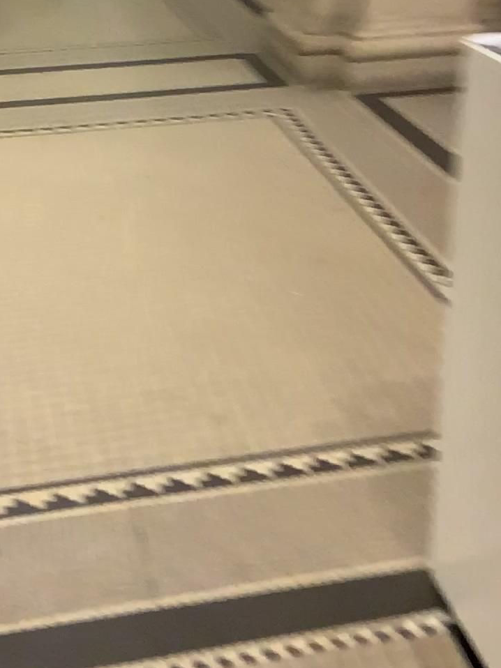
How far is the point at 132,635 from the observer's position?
1966mm

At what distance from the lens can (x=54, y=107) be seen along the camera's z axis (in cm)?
484

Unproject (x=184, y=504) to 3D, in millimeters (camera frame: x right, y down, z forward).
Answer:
(-134, 345, 2293)

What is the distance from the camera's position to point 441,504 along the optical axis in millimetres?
2060

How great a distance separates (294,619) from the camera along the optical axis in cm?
201

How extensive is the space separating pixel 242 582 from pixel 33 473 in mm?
564

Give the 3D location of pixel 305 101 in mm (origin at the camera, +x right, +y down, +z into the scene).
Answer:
(244, -1031, 4883)

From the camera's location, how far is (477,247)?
68.1 inches

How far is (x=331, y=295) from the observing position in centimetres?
317

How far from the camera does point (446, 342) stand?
1895mm

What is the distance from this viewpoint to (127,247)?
3.46 meters

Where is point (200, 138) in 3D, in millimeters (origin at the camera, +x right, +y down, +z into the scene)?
(-201, -790, 4444)

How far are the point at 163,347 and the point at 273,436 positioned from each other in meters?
0.49

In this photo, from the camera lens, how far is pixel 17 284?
3.23 metres
